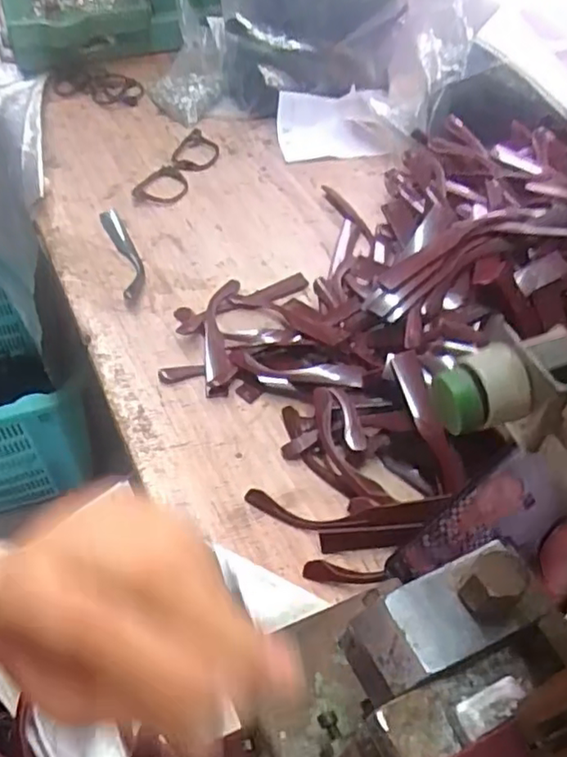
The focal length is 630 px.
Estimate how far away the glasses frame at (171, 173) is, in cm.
81.7
